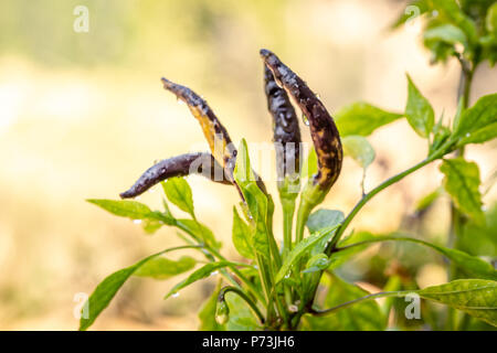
estimated 3D distance, the green leaf at [253, 201] to the plant stem at [372, 195] = 4.9 cm
the plant stem at [372, 195] depth value = 23.4 cm
far object the green leaf at [253, 201] vs pixel [476, 114] = Pixel [476, 114]
